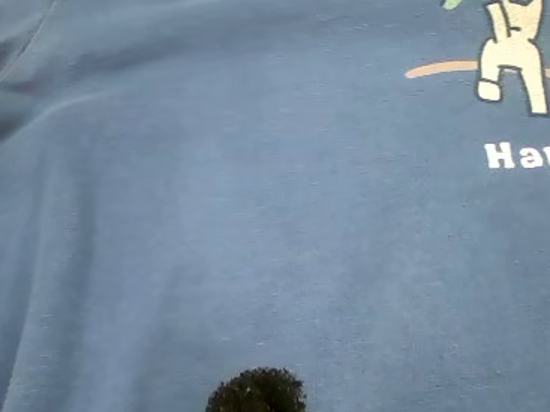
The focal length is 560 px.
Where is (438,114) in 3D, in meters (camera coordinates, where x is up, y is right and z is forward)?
(0.028, 0.051, 0.192)

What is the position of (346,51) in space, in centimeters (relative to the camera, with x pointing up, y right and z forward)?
(5.1, 2.3, 19.8)

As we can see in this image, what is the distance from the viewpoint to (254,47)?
0.196m

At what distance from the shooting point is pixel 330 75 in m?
0.195

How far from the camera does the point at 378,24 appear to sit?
20.1 cm

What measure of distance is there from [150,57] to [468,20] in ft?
0.345

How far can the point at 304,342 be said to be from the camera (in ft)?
0.511

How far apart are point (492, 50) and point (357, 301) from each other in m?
0.096

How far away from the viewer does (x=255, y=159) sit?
178 millimetres

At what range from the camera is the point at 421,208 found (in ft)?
0.581

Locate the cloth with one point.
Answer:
(191, 162)

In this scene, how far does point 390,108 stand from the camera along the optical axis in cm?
19.2

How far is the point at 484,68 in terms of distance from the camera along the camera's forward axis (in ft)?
0.649

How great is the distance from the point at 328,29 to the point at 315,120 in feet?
0.112
